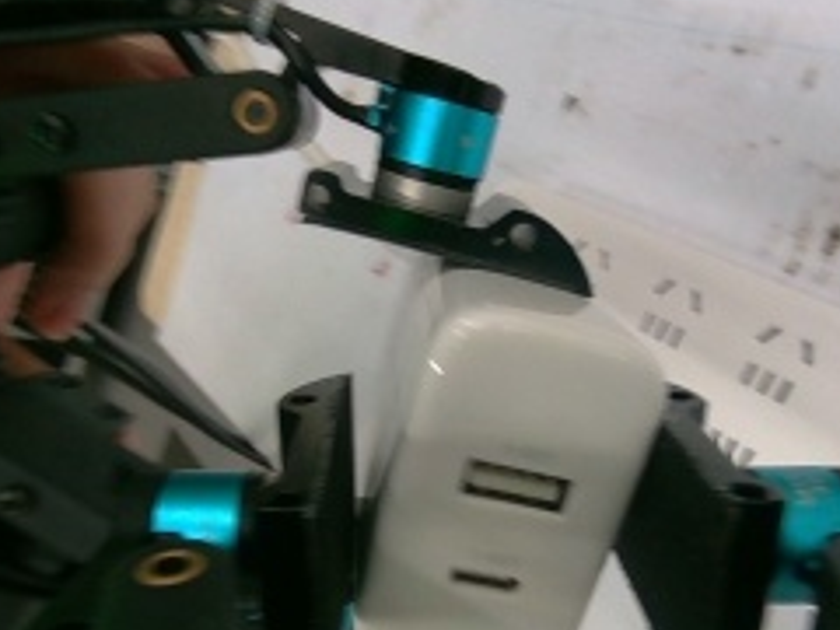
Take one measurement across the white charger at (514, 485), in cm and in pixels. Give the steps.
Physical size ~ 3.0 cm
Endpoints: (386, 463), (624, 505)
Apparent size = sqrt((624 - 386)**2 + (505 - 463)**2) = 242 px
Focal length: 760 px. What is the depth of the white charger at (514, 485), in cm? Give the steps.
Distance from the camera = focal length * physical size / apparent size = 760 * 3.0 / 242 = 9.4 cm
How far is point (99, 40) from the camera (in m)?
0.116
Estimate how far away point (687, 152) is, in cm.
30.1
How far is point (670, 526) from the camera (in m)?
0.090
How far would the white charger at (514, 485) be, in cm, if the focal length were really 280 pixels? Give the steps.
Distance from the camera = focal length * physical size / apparent size = 280 * 3.0 / 242 = 3.5 cm
